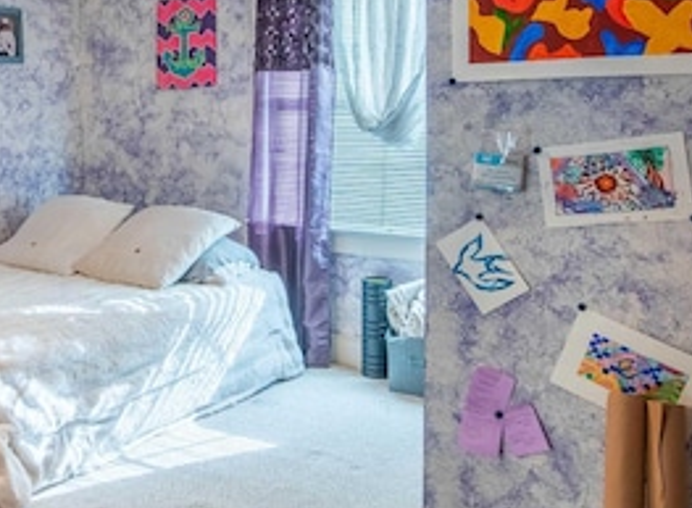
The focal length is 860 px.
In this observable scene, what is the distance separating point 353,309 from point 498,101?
10.1 feet

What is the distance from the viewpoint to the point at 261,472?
3.16m

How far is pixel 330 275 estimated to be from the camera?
4.42 metres

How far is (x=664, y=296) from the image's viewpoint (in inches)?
51.0

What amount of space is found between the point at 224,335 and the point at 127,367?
648 mm

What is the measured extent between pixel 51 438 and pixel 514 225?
82.0 inches

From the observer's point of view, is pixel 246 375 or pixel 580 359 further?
pixel 246 375

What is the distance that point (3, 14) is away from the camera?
4.34 metres

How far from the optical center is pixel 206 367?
371cm

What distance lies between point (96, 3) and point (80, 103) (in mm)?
605

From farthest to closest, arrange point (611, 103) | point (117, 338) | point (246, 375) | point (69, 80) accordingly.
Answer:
1. point (69, 80)
2. point (246, 375)
3. point (117, 338)
4. point (611, 103)

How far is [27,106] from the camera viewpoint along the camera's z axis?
4571 mm

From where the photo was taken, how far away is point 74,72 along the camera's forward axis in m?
4.87

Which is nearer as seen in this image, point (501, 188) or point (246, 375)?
point (501, 188)

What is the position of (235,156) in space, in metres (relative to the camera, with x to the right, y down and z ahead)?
(-0.58, -0.51, 4.44)

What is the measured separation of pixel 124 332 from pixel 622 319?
90.5 inches

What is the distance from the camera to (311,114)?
164 inches

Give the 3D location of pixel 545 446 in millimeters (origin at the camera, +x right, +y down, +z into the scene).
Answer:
(280, 273, 1396)

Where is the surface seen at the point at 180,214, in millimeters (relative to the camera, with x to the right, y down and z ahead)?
(-808, -191, 4137)

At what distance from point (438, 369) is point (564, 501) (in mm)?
252

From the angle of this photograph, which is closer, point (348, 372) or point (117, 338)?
point (117, 338)

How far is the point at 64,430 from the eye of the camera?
2.97 m

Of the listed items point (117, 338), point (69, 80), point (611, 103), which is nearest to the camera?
point (611, 103)
